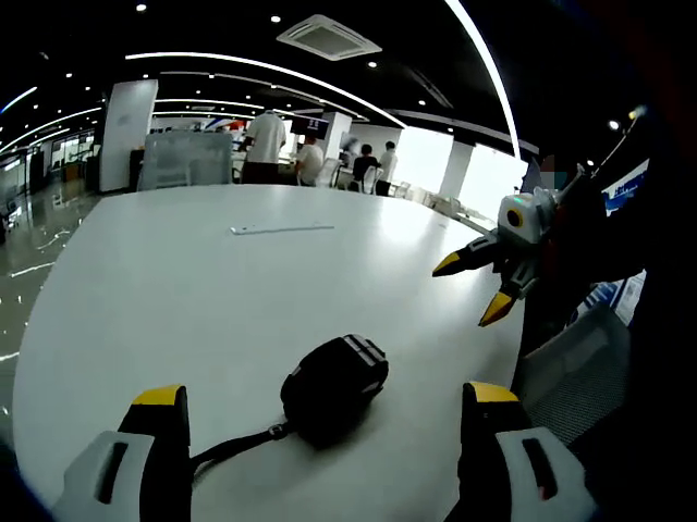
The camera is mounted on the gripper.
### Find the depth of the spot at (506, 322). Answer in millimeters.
407

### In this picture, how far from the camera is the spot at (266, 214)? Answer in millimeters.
596

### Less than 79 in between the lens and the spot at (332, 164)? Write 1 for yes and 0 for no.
0

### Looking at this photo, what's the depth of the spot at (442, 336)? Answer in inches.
12.6

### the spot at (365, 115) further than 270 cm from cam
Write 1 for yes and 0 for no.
1

